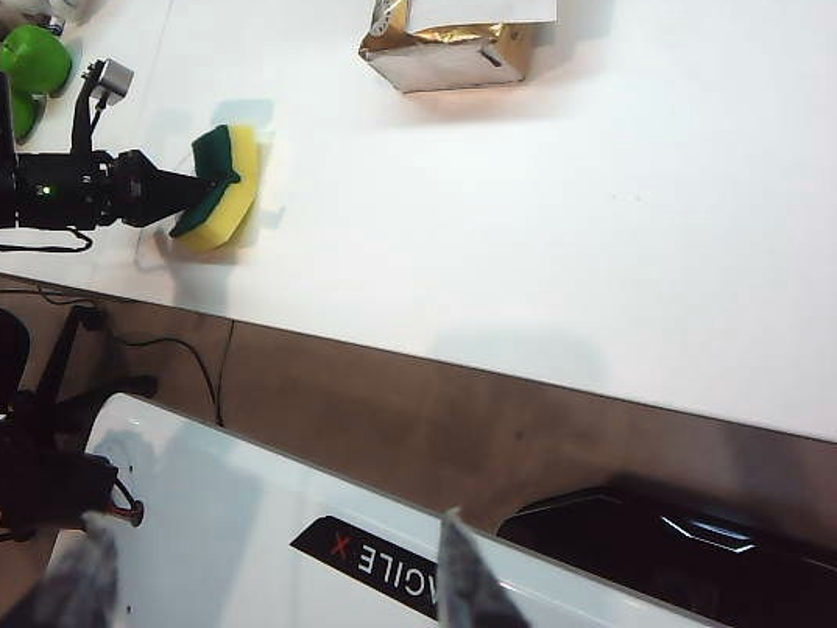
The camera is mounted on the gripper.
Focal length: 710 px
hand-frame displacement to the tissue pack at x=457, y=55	6.7 cm to the right / 3.9 cm down / 35.9 cm forward
